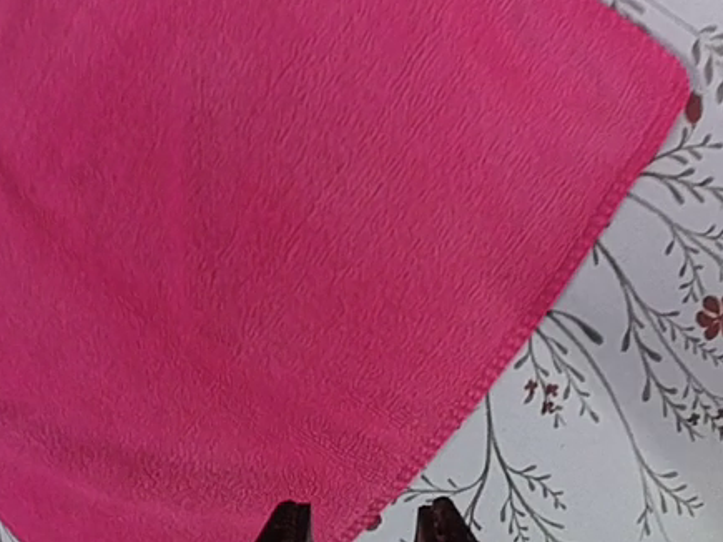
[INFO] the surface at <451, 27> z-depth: 15.3 cm
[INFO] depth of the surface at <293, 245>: 16.7 cm
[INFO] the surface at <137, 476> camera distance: 18.5 cm
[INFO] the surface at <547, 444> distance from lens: 16.3 cm
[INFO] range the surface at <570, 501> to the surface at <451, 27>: 15.0 cm
